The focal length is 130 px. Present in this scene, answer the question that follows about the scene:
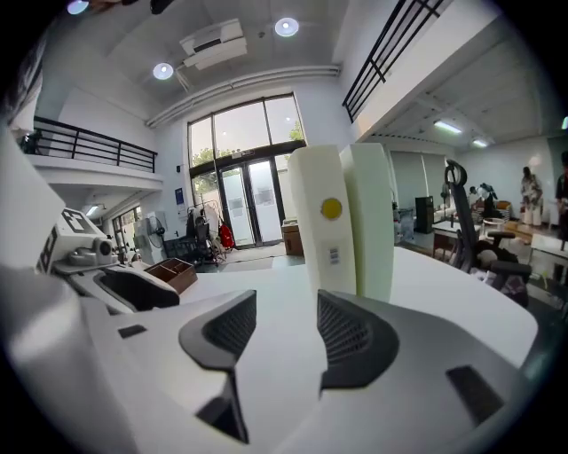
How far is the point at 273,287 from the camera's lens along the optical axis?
414mm

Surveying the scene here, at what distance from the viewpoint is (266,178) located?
3.458m

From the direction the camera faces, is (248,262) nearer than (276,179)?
Yes

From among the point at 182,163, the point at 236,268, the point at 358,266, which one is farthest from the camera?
the point at 182,163

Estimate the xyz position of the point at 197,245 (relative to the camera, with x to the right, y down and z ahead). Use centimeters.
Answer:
(-173.9, 45.0, 240.7)

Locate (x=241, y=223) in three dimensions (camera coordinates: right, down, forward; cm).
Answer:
(-116.7, 2.6, 363.1)

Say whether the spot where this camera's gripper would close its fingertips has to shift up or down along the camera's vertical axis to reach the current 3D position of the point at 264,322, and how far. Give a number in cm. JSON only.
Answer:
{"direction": "down", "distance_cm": 17.9}

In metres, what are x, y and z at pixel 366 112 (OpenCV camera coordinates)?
(1.678, -2.235, 1.955)

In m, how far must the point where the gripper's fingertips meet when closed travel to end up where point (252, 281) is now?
0.419

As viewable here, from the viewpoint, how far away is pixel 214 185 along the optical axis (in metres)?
3.520

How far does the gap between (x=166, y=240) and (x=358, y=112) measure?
6.316 m

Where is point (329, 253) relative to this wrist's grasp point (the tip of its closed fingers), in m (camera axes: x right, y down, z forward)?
(0.069, -0.012, 0.065)

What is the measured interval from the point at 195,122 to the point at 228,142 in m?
1.602

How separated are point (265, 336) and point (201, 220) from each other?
2763 mm

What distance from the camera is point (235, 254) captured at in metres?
3.307

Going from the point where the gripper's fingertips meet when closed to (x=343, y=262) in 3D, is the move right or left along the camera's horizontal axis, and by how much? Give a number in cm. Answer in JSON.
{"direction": "right", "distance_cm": 9.1}

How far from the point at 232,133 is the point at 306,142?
2150 millimetres

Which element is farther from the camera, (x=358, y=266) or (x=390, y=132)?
(x=390, y=132)

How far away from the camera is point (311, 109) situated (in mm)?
2935

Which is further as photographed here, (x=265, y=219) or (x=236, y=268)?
(x=265, y=219)

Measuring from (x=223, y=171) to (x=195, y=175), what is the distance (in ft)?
2.979

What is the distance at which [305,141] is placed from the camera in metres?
3.150

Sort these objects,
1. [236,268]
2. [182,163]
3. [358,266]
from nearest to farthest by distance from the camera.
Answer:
[358,266], [236,268], [182,163]

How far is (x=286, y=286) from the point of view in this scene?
16.08 inches

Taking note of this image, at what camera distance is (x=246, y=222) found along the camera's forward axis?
3.618m

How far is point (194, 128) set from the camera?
332.5 centimetres

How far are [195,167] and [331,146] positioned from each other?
450.0 centimetres
